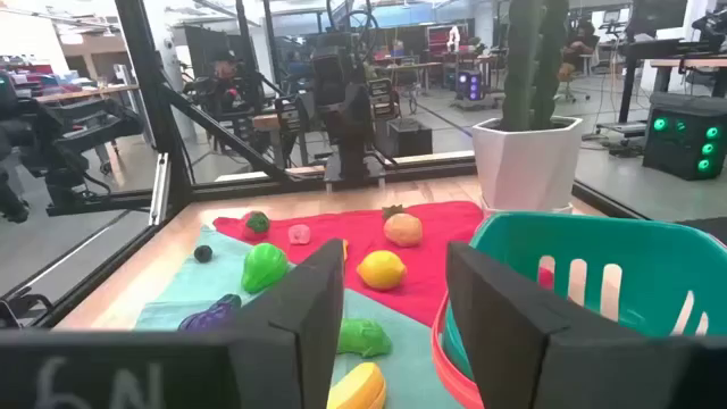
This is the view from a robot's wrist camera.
1. Which fits the blank to make this false, closer to or farther from: 'the yellow lemon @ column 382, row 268 is ___ the camera than the banana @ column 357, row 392'? Format: JSON
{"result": "closer to"}
2. Would the yellow lemon need a longer hook than the banana to pull it in to the camera? Format: JSON
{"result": "yes"}
